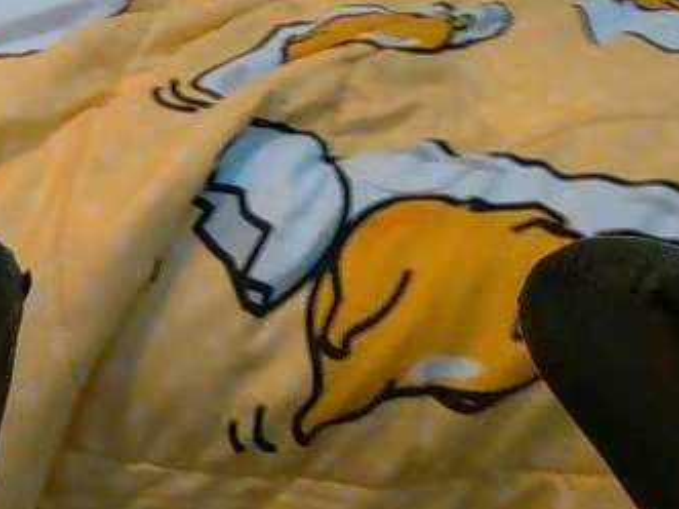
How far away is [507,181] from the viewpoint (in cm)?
48.4

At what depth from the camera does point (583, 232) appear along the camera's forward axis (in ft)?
1.524

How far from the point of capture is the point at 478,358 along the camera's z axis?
43.4 centimetres

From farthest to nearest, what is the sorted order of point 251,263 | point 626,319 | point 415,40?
point 415,40 → point 251,263 → point 626,319

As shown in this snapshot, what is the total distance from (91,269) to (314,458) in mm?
147

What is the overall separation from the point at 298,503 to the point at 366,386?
0.237 feet

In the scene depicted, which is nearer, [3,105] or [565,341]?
[565,341]

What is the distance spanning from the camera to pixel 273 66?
0.540m

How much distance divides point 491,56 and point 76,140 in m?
0.309

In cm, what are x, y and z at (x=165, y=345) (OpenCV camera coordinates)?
(-8.7, 4.5, 41.1)

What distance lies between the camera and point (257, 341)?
1.380 feet

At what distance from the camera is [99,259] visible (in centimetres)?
39.4

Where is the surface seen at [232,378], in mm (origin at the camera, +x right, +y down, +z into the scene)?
(-54, 61, 418)

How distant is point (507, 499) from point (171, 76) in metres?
0.312

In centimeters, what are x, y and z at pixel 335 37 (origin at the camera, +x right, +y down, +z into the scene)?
(-0.3, -15.0, 57.1)

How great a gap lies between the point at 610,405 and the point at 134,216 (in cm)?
33.7

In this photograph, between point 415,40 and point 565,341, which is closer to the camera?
point 565,341

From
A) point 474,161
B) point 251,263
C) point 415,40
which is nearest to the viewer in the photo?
point 251,263

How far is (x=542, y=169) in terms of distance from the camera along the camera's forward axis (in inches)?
19.59

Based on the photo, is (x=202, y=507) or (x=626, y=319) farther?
(x=202, y=507)

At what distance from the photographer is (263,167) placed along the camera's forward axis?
457 mm

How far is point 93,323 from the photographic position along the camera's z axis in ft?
1.278

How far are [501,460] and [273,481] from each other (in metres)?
0.116
